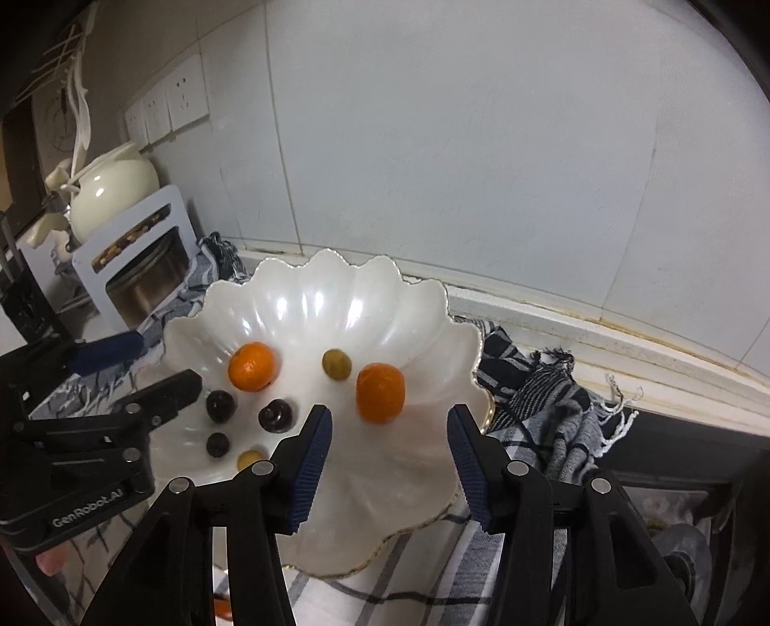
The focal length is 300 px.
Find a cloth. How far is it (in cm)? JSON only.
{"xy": [544, 385], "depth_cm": 21.2}
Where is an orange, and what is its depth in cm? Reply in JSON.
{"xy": [379, 393], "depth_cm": 20.8}
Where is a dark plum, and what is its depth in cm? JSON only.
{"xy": [275, 415], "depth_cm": 21.5}
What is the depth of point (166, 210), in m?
0.297
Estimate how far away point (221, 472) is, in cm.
18.9
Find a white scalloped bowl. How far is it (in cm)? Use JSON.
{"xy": [336, 293], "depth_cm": 29.3}
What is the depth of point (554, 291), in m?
0.249
